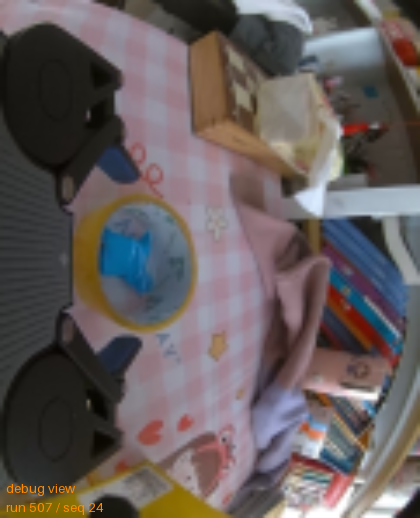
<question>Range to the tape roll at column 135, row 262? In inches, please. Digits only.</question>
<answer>6.5</answer>
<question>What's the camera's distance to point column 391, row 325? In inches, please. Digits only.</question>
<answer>13.0</answer>
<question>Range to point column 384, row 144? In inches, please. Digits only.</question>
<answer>17.4</answer>
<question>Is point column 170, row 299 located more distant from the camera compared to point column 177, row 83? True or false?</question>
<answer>False</answer>
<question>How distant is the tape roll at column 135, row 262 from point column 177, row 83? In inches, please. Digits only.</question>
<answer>8.1</answer>
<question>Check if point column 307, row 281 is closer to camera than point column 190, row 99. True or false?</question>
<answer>False</answer>
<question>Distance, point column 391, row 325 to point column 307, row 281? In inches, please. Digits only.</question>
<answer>8.8</answer>
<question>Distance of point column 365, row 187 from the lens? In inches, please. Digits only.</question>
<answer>13.5</answer>
